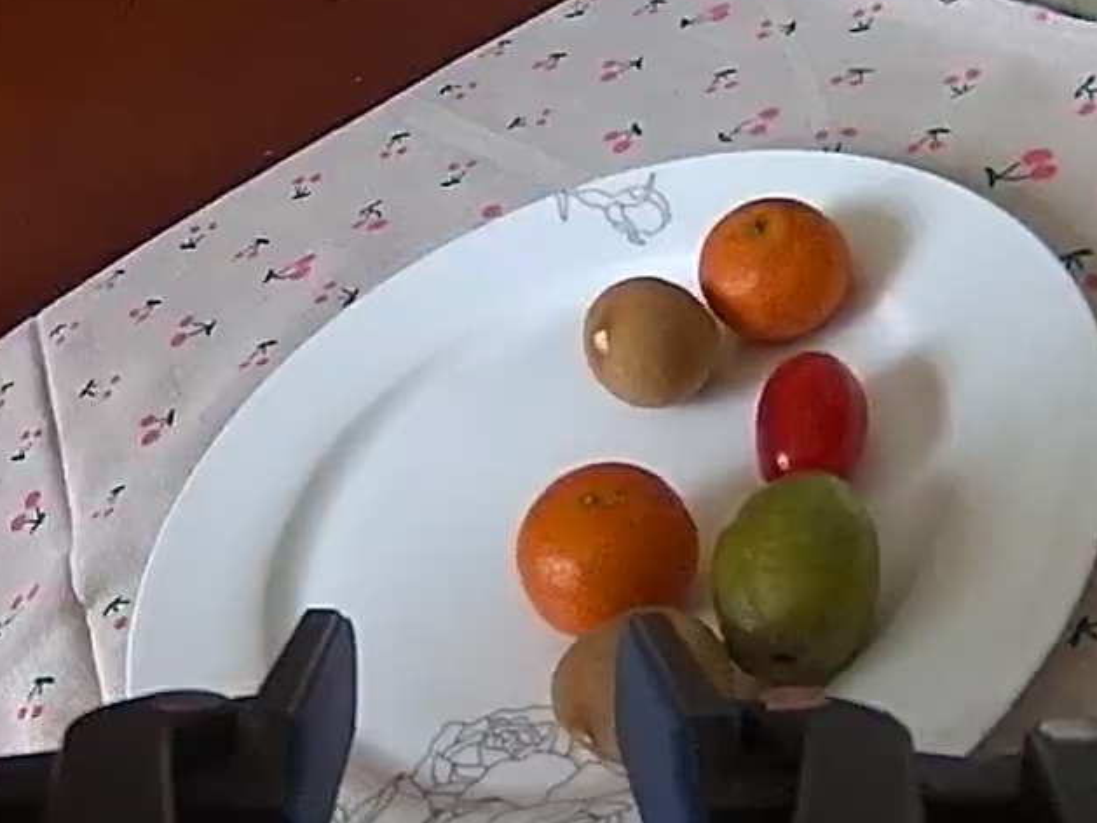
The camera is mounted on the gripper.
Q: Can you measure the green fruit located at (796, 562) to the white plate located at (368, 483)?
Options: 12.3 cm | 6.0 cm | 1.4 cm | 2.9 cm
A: 12.3 cm
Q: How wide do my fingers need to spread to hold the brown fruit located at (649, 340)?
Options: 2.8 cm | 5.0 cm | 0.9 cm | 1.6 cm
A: 2.8 cm
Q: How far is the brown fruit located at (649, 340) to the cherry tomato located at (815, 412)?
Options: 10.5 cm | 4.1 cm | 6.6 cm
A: 4.1 cm
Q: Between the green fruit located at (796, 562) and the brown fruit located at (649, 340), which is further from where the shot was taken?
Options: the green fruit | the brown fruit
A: the brown fruit
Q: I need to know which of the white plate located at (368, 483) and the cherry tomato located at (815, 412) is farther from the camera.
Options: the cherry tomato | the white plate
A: the white plate
